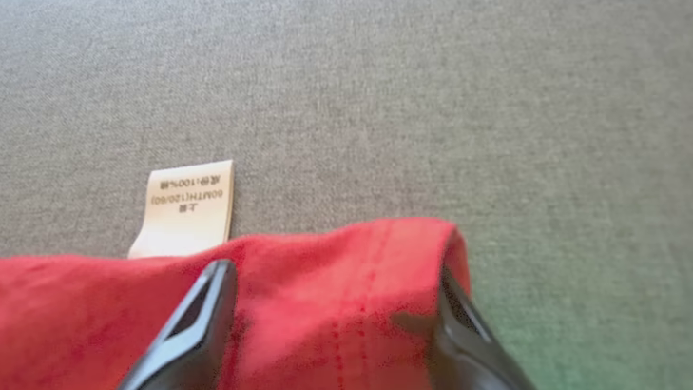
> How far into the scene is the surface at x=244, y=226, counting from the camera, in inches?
4.9 in
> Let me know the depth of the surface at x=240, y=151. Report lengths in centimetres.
13.9 cm
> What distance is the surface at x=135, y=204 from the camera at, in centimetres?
13.6 cm
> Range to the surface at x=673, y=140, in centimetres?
11.8 cm
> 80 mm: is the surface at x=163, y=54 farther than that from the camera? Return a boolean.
true
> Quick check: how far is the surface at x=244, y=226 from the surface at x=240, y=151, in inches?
1.0 in
